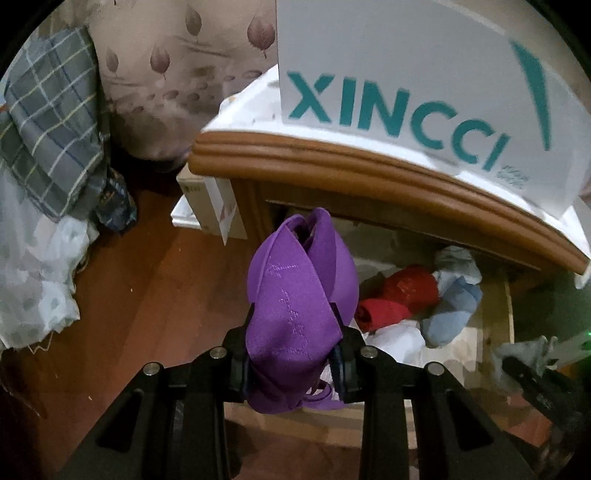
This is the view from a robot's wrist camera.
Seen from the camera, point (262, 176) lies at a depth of 15.2 cm.
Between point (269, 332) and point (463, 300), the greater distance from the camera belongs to point (463, 300).
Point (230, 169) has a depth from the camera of 15.4 cm.
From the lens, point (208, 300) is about 58.9 cm away.
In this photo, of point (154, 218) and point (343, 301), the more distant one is point (154, 218).
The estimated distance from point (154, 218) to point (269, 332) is 87.4 cm.
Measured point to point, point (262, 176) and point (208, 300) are 52.3 cm apart.
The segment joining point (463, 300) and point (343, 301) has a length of 24.0 cm.
